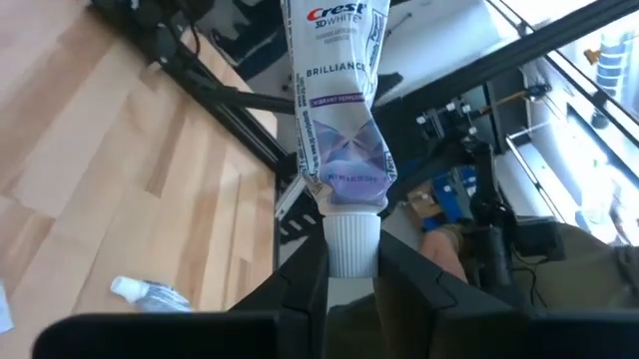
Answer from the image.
Q1. distance from the spot at pixel (504, 87) to the spot at pixel (393, 260)?
(A) 6192 mm
(B) 3129 mm
(C) 12255 mm
A1. A

Q2. Could you estimate how far the spot at pixel (521, 84) is from the camera?
(A) 8717 mm
(B) 25094 mm
(C) 14790 mm
(D) 5138 mm
A2. D

Q3. The spot at pixel (262, 250) and the spot at pixel (504, 87): how much farther off is the second one?
(A) 4719 mm
(B) 3354 mm
(C) 9343 mm
(D) 6640 mm
A3. A

Q4. Is the spot at pixel (371, 234) more than 200 mm from where the picture was taken?
(A) Yes
(B) No
A4. B

